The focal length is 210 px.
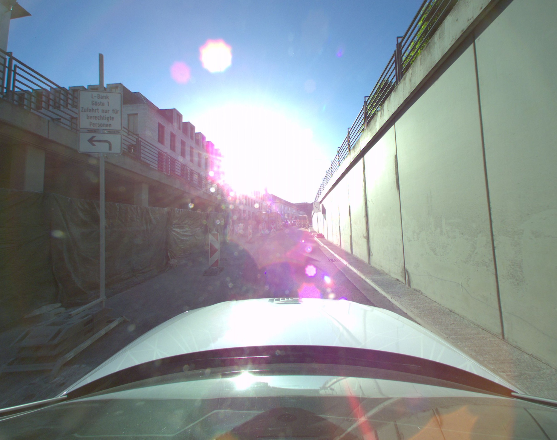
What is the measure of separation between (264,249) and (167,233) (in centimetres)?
511

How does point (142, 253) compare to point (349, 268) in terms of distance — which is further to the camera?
point (349, 268)

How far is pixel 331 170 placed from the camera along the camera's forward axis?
12.5 meters

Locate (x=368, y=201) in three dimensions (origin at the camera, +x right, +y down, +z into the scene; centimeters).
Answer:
(265, -53, 641)

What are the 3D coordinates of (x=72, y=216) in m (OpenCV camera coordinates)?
(-3.81, -0.03, 3.78)

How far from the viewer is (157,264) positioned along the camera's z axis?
632 centimetres

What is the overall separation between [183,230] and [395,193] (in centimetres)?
720

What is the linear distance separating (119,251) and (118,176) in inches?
186

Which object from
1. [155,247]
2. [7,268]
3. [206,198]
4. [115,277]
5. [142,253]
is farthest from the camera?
[206,198]

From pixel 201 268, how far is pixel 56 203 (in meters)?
3.86

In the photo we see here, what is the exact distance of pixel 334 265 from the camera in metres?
7.00

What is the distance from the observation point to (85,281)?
410 centimetres

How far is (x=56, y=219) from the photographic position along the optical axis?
139 inches

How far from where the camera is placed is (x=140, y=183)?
29.9ft

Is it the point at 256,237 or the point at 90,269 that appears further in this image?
the point at 256,237

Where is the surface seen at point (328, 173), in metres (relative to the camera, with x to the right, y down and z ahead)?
(3.01, -2.97, 13.75)

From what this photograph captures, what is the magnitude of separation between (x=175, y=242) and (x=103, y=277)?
9.38 ft

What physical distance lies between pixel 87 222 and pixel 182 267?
3278 mm

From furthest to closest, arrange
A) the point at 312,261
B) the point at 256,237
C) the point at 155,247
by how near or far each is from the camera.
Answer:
the point at 256,237 → the point at 312,261 → the point at 155,247

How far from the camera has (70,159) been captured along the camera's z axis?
619 cm

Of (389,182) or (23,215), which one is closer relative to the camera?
(23,215)

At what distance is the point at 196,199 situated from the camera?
46.0ft

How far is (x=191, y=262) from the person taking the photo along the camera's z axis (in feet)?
25.3
